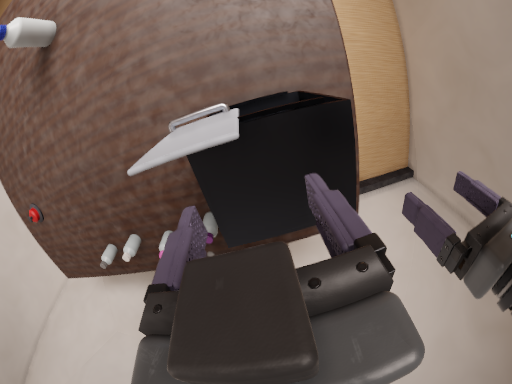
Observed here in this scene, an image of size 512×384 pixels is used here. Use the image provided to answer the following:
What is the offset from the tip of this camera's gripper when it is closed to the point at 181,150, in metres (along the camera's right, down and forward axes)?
(-0.070, -0.051, 0.031)

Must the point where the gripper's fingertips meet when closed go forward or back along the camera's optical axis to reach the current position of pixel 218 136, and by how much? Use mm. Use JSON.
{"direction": "forward", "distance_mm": 30}

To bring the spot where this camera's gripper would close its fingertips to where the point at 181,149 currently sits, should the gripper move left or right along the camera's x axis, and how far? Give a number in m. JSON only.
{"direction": "left", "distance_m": 0.071}

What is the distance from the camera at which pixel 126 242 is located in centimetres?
67.0

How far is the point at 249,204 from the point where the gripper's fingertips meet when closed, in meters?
0.158

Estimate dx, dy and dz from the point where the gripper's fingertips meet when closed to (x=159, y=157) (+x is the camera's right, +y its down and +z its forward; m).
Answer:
(-0.096, -0.045, 0.034)

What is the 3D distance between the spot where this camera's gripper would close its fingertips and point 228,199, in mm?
155

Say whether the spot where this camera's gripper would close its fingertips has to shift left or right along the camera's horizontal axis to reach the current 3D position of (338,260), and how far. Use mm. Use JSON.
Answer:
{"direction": "right", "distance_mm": 32}

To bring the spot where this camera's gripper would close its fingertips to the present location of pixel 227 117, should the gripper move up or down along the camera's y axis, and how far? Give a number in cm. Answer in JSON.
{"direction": "up", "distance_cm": 11.9}

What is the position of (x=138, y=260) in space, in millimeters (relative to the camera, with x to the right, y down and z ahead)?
(-484, 282, 721)

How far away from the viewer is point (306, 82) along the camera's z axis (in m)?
0.460

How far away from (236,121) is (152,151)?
11.3cm

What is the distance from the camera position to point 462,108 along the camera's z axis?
0.695 meters

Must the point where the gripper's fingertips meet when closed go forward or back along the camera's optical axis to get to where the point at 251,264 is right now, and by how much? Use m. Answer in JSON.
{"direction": "back", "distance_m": 0.108}

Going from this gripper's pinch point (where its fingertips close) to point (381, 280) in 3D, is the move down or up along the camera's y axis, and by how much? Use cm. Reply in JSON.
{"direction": "down", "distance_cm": 1.8}

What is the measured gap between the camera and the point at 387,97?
3.811 ft

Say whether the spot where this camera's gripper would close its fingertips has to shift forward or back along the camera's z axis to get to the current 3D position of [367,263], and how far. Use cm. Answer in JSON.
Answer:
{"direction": "back", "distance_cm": 9.6}

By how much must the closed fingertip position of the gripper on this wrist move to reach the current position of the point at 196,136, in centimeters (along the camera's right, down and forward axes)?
(-6.6, -7.4, 6.5)

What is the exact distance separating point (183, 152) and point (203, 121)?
161 mm

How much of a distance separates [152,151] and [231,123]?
107 millimetres
